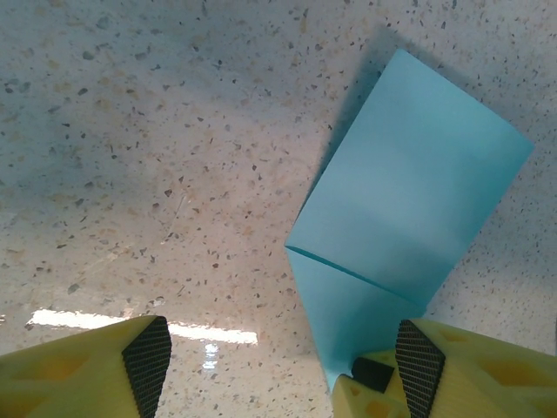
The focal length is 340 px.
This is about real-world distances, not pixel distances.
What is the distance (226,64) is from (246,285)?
9.5cm

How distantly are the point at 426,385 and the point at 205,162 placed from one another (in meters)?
0.104

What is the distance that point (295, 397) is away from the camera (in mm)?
190

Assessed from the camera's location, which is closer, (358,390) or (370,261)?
(358,390)

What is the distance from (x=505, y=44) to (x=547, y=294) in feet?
0.746

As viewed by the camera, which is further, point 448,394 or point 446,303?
point 446,303

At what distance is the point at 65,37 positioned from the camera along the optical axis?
0.105 meters

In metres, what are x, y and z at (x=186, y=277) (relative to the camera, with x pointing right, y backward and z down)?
(-0.039, -0.143, 0.029)

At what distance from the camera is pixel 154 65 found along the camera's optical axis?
0.118 metres

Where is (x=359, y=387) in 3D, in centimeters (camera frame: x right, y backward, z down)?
(3.9, -16.3, 8.7)

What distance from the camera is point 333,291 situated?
0.181m

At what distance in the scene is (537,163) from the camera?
0.238 metres

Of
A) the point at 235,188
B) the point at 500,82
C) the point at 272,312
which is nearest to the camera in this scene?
the point at 235,188

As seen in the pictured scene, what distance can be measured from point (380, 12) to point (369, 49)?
0.054 feet

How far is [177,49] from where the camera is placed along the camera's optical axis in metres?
0.120

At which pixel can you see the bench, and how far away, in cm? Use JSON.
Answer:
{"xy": [130, 131], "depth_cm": 12.0}

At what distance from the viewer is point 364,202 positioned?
0.175 metres

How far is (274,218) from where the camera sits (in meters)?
0.155
